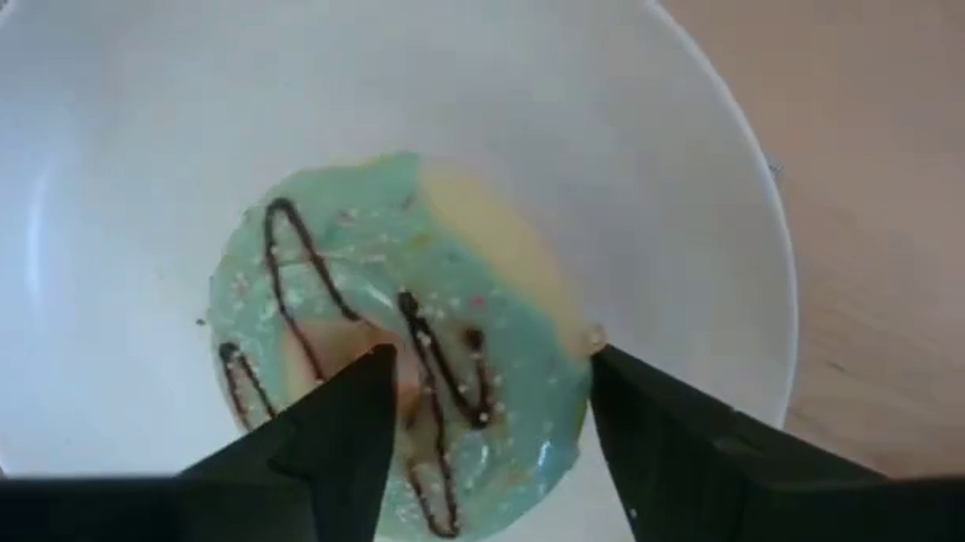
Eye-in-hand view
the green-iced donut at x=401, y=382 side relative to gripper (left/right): Left
